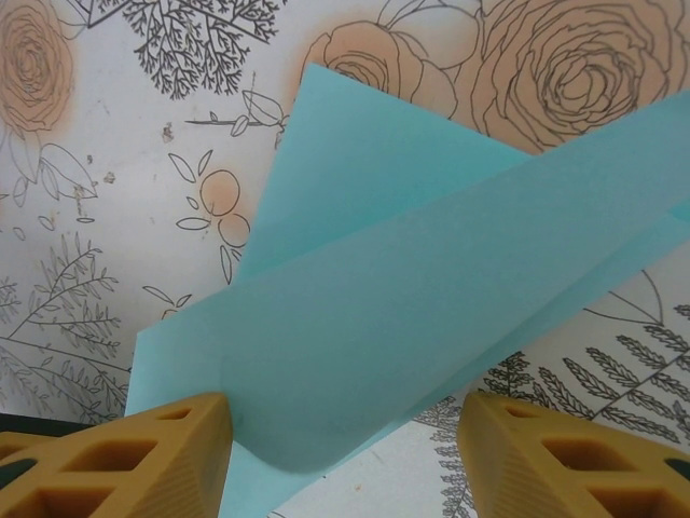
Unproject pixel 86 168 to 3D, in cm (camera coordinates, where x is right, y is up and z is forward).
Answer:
(-7.6, 2.6, 12.4)

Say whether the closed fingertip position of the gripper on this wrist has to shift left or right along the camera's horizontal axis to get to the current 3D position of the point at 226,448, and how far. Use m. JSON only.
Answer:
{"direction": "left", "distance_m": 0.027}

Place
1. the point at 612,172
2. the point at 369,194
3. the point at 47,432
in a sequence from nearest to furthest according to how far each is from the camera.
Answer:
the point at 612,172 < the point at 369,194 < the point at 47,432

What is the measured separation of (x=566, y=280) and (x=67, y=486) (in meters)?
0.08

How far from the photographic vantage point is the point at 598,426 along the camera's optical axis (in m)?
0.07

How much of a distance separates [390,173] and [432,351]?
3.6 cm

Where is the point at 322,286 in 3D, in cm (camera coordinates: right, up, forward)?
(-0.5, -0.6, 8.6)

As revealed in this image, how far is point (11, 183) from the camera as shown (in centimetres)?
14.0

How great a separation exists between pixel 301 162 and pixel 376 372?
0.157 ft

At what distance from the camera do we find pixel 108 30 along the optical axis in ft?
0.36

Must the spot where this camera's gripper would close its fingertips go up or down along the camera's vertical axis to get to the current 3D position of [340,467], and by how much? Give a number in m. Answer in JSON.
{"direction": "down", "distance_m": 0.020}

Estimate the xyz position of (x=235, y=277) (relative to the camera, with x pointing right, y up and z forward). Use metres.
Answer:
(-0.029, -0.005, 0.110)

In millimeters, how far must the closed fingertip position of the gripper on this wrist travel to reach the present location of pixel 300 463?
17

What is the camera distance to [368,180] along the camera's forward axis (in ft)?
0.29

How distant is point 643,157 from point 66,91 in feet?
0.47

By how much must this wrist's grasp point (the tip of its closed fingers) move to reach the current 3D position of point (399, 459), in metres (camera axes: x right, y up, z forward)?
(0.012, -0.014, 0.008)

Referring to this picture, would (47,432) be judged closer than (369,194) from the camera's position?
No

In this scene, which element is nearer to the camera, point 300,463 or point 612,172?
point 612,172

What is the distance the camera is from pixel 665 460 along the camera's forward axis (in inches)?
2.49

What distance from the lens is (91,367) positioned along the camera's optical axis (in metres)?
0.14

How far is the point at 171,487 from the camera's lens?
0.215ft

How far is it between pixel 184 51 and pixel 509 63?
0.08 m

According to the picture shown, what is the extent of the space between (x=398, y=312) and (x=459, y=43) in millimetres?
52

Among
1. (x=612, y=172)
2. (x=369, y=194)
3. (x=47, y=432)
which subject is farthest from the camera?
(x=47, y=432)

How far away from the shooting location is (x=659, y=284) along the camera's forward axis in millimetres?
74

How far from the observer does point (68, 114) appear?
0.12 metres

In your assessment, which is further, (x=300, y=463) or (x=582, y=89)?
(x=300, y=463)
